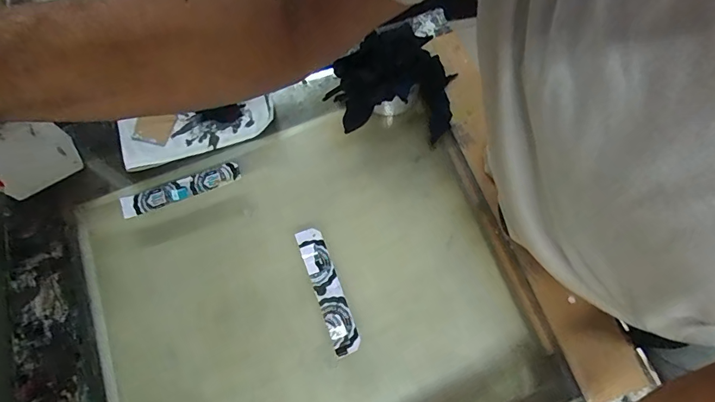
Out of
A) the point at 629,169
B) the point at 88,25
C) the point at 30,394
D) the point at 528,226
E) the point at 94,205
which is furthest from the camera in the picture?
the point at 94,205

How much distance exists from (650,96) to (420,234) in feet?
1.275

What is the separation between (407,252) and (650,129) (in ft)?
1.263

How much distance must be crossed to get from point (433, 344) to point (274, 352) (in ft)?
0.640

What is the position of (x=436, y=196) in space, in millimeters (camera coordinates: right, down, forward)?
(108, -6, 582)

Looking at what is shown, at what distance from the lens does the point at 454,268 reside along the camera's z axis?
0.560 m

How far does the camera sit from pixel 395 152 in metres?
0.598

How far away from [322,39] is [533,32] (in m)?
0.138

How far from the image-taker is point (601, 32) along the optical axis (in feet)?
0.708

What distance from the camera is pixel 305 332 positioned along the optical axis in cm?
52.9

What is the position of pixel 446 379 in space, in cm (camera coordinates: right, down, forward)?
(10.6, 21.2, 50.2)

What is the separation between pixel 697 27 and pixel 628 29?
33mm

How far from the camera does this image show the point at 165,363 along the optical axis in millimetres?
507

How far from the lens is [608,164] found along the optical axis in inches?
9.53

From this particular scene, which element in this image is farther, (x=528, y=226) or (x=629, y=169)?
(x=528, y=226)

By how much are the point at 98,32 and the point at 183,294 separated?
1.329ft

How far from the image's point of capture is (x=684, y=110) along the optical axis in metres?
0.189

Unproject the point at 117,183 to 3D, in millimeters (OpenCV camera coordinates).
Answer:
(-331, -24, 586)

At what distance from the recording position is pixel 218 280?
55.8cm

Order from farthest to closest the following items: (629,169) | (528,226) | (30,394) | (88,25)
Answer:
(30,394), (528,226), (629,169), (88,25)

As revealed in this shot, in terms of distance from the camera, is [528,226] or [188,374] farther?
[188,374]

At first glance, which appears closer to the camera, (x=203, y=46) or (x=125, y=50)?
(x=125, y=50)

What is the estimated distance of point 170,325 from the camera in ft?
1.738
